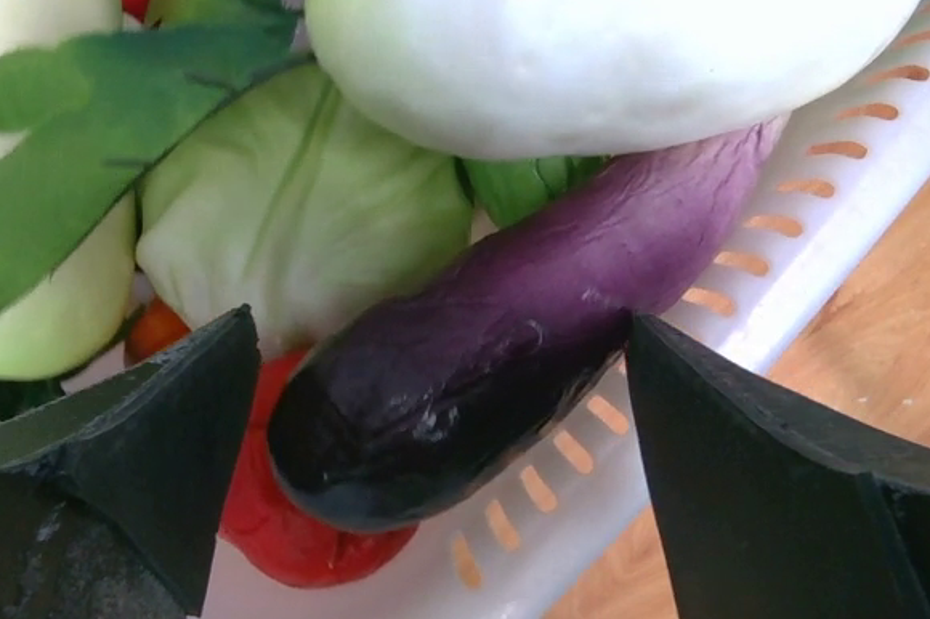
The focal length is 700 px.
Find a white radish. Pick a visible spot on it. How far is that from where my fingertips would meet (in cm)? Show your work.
Where the fingertips would meet: pixel (442, 323), depth ≈ 14.9 cm
White radish: pixel (622, 20), depth ≈ 12.6 cm
Ahead = object depth - fingertip depth = 12.6 - 14.9 = -2.3 cm
Right of the fingertips ≈ 3.3 cm
Down from the fingertips ≈ -5.8 cm
Total distance = √(ahead² + right² + down²) = √((-2.3)² + 3.3² + (-5.8)²) = 7.1 cm
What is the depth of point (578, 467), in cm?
15.3
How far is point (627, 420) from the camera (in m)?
0.153
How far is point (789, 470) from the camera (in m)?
0.080
